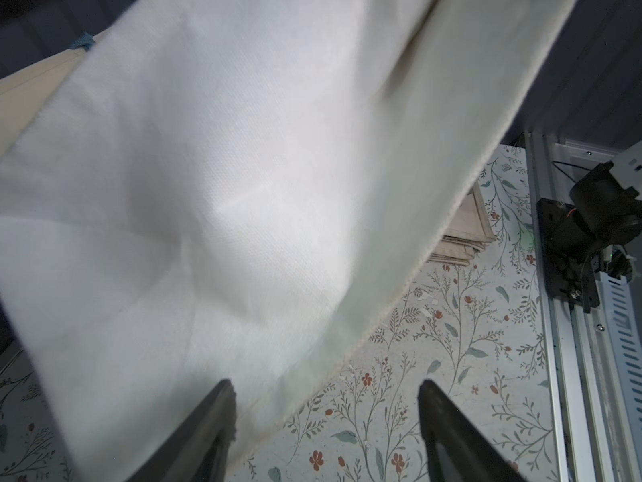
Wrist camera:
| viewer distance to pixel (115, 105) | 0.105 meters |
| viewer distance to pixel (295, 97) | 0.111 meters |
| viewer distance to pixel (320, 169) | 0.125 meters |
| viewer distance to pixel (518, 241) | 0.479 meters |
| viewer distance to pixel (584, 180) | 0.387 meters |
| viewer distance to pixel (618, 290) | 0.427 meters |
